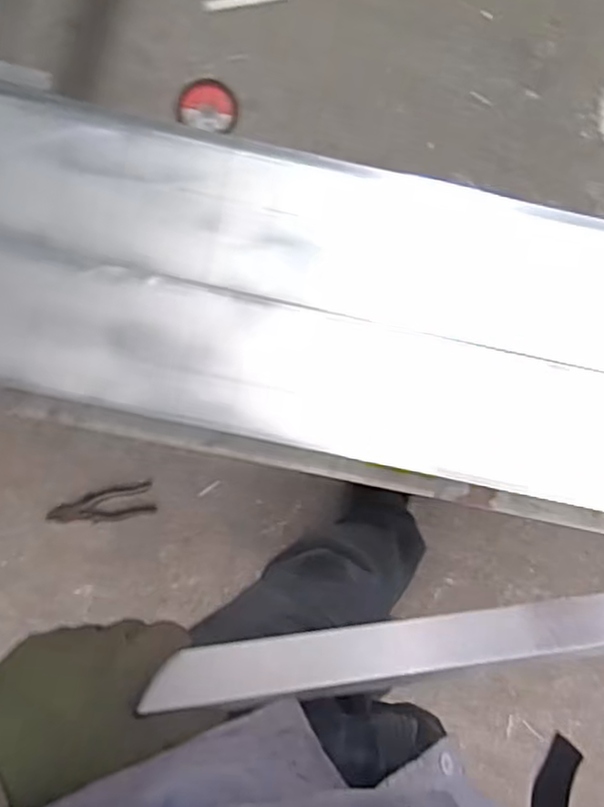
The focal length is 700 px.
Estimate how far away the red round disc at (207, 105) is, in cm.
123.5
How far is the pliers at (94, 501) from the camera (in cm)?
125.8
